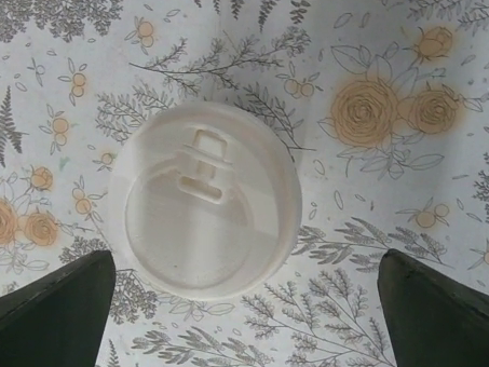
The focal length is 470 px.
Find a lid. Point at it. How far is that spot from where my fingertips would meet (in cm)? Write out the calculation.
Where the fingertips would meet: at (243, 256), depth ≈ 14.9 cm
Lid: at (205, 192), depth ≈ 19.9 cm
Forward = object depth − fingertip depth = 19.9 − 14.9 = 5.0 cm
Right of the fingertips ≈ -1.6 cm
Down from the fingertips ≈ -2.1 cm
Total distance = √(forward² + right² + down²) = √(5.0² + (-1.6)² + (-2.1)²) = 5.7 cm
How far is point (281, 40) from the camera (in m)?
0.293
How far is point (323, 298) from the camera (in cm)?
32.0
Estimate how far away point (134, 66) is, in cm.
31.8
